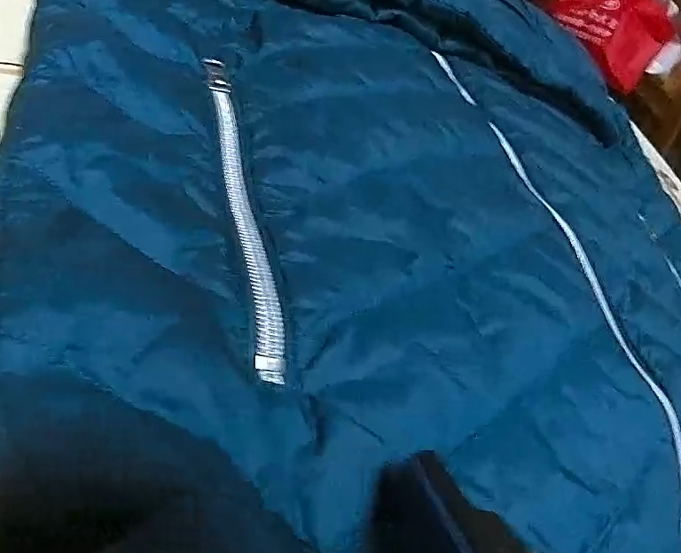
> Estimate how far from the lens pixel (458, 338) is. Answer in centimeters.
17.4 cm
> Pixel (149, 284) — depth (centimeters)?
11.7 cm
> Pixel (580, 397) and pixel (141, 232): which is further from the camera?
Pixel (580, 397)
